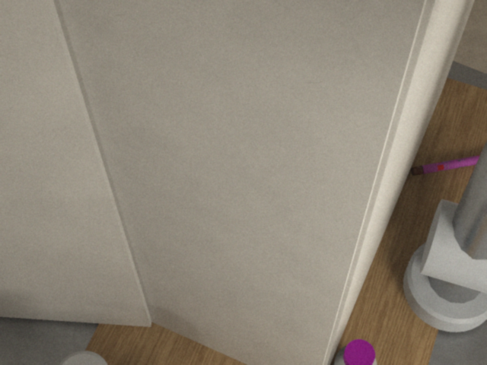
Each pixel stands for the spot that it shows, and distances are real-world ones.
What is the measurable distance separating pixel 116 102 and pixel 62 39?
0.193 feet

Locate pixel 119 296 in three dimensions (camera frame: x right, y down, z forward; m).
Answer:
(-0.129, 0.119, 0.813)

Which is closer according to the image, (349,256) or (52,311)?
(349,256)

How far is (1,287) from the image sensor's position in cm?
81.5

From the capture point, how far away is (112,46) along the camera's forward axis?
452mm

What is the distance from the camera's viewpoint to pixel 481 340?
2.902ft

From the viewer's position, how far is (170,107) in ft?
1.577

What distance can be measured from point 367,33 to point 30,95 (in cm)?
25.1

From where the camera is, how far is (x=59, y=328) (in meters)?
0.893

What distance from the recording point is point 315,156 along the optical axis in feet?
1.492

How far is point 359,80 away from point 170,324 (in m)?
0.547

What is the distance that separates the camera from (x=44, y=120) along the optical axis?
53.4 centimetres

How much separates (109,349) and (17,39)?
1.633 feet

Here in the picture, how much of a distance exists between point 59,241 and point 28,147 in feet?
0.518

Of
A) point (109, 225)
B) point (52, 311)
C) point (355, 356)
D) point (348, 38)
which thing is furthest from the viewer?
point (52, 311)

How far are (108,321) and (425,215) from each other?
0.400m

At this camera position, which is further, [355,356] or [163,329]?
[163,329]

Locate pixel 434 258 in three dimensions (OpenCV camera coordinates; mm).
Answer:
(192, 76, 787)

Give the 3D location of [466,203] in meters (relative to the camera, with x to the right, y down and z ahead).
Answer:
(0.211, 0.020, 0.742)

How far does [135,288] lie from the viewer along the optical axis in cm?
79.0

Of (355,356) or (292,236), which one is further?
(355,356)

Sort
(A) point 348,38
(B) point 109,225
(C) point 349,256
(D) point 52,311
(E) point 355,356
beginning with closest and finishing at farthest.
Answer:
1. (A) point 348,38
2. (C) point 349,256
3. (B) point 109,225
4. (E) point 355,356
5. (D) point 52,311

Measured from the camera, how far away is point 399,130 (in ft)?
1.422
